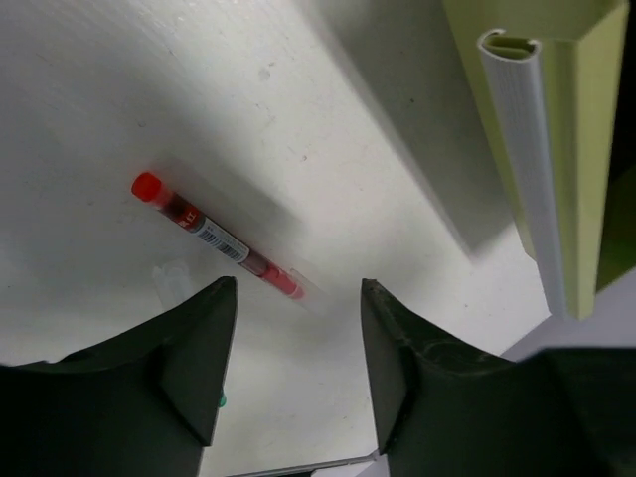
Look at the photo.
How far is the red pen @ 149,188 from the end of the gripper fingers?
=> roughly 6.4 cm
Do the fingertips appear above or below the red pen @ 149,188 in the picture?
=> below
